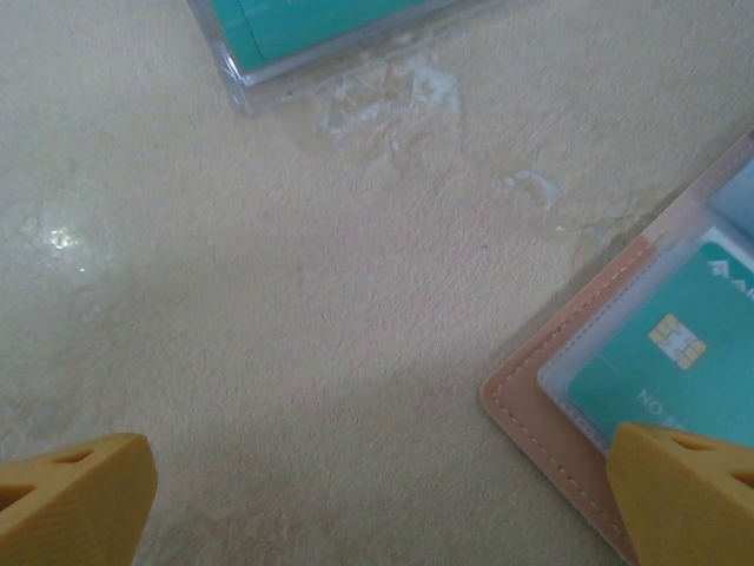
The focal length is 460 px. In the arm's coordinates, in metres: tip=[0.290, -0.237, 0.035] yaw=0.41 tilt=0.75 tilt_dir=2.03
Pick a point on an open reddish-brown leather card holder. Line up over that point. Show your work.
Open reddish-brown leather card holder: pixel (518, 407)
Going straight down, the gripper lands at: (379, 443)
Gap right in the image ≈ 0.033 m
Gap up in the image ≈ 0.008 m
Image right, in the arm's axes = (cos(yaw), sin(yaw)) = (cos(0.41), sin(0.41)) = (0.917, 0.399)
Image up, in the arm's axes = (-sin(yaw), cos(yaw)) = (-0.399, 0.917)
Move = gap right × image right + gap up × image up = 0.033 × (0.917, 0.399) + 0.008 × (-0.399, 0.917) = (0.027, 0.021) m
New position = tip + move = (0.290, -0.237) + (0.027, 0.021) = (0.317, -0.216) m
Distance to move = √(0.027² + 0.021²) = 0.034 m
Lined up to begin with (within 0.02 m)? 0.034 ≥ 0.02, so no
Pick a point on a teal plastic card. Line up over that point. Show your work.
Teal plastic card: pixel (318, 24)
Going straight down, the gripper lands at: (379, 443)
Gap right in the image ≈ -0.017 m
Gap up in the image ≈ 0.110 m
Image right, in the arm's axes = (cos(yaw), sin(yaw)) = (cos(0.41), sin(0.41)) = (0.917, 0.399)
Image up, in the arm's axes = (-sin(yaw), cos(yaw)) = (-0.399, 0.917)
Move = gap right × image right + gap up × image up = -0.017 × (0.917, 0.399) + 0.110 × (-0.399, 0.917) = (-0.059, 0.094) m
New position = tip + move = (0.290, -0.237) + (-0.059, 0.094) = (0.231, -0.143) m
Distance to move = √((-0.059)² + 0.094²) = 0.111 m
Lined up to begin with (within 0.02 m)? 0.111 ≥ 0.02, so no
